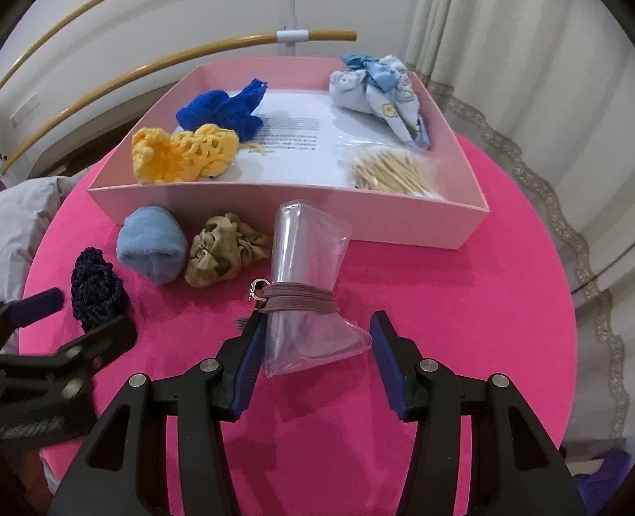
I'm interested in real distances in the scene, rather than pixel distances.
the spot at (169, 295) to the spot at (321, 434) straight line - 12.5 centimeters
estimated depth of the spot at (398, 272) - 16.0 centimeters
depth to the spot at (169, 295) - 14.5 centimeters
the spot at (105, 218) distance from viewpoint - 17.6 centimeters
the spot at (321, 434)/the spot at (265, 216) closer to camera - the spot at (321, 434)
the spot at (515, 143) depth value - 73.0 centimeters
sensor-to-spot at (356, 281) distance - 15.6 centimeters
